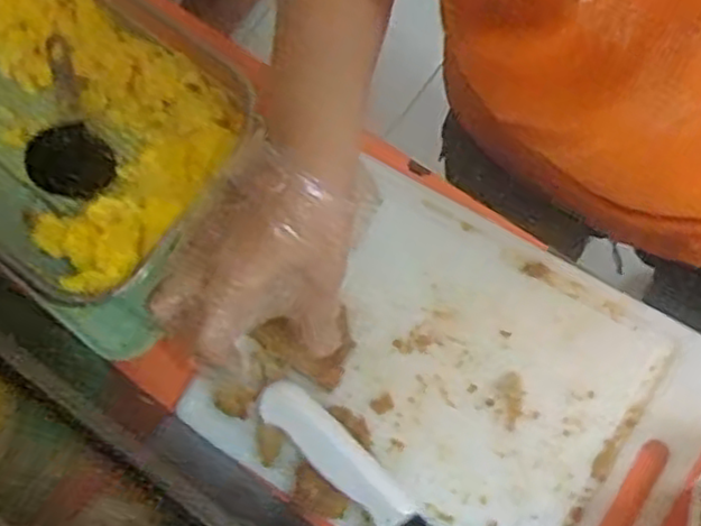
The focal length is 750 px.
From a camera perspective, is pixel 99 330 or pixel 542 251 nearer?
pixel 542 251

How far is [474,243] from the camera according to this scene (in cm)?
56.1

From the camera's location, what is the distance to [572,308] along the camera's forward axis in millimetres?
525

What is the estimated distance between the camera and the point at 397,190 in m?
0.582

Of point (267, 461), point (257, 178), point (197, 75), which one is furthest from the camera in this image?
point (197, 75)

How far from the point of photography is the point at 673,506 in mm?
463

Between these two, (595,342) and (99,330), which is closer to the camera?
(595,342)

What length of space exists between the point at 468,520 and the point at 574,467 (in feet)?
0.271

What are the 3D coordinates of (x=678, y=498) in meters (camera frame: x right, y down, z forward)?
(0.220, 0.161, 0.463)

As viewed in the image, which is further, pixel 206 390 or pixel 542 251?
pixel 206 390

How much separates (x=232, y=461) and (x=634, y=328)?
31.5cm

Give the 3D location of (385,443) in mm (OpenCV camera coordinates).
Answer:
(26, 130, 539)

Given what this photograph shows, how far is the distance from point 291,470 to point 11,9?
0.436 meters

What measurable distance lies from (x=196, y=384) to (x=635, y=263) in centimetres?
44.6

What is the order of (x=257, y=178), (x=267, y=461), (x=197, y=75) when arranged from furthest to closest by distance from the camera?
(x=197, y=75), (x=267, y=461), (x=257, y=178)

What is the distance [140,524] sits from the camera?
572 mm

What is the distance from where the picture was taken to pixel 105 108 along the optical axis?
0.688 m

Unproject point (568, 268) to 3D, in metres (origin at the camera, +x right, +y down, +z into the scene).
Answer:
(0.160, 0.004, 0.534)

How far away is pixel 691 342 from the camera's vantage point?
486 millimetres

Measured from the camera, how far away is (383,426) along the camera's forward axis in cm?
54.4

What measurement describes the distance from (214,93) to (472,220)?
223 millimetres

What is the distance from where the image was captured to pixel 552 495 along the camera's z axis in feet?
1.603

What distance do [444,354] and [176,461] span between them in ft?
0.696
